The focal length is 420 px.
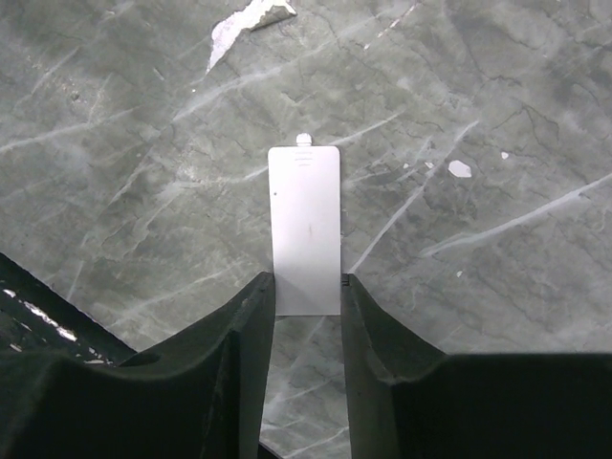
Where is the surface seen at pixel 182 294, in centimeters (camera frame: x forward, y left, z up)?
(15.7, 4.6, -2.4)

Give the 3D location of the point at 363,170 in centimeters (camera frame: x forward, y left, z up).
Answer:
(14.1, -2.0, 2.0)

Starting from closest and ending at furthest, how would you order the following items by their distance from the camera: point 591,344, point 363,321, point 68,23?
point 363,321 < point 68,23 < point 591,344

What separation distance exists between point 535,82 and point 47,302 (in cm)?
19.2

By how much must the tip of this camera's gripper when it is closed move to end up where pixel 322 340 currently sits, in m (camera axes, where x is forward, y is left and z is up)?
(0.010, -0.007, -0.025)

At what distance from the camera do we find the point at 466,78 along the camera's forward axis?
5.16 inches

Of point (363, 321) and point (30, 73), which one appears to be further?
point (30, 73)

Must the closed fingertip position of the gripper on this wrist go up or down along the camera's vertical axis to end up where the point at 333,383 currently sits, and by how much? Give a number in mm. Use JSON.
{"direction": "down", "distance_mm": 43}

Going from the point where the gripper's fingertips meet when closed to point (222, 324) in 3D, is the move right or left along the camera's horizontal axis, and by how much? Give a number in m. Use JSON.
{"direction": "left", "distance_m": 0.019}

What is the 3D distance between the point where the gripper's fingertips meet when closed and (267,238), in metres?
0.020

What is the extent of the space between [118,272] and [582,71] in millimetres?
174

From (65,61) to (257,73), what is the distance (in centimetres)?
6.3

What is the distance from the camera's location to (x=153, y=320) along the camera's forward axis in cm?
16.1

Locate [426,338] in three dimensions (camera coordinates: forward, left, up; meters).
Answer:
(0.157, -0.046, -0.042)

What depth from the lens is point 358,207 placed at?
14.5cm

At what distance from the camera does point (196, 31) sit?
13.2 centimetres

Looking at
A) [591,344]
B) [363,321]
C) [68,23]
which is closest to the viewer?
[363,321]

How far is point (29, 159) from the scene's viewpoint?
14.6 centimetres

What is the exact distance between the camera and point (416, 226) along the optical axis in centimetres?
14.5

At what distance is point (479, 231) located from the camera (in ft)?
0.474

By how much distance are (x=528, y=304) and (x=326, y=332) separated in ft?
0.250

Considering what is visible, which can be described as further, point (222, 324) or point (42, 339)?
point (42, 339)

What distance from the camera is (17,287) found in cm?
16.0

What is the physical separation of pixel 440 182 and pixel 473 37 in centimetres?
4.6

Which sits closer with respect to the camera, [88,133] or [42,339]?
[88,133]

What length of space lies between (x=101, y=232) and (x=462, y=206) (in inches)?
5.08

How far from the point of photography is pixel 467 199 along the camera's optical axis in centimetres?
14.2
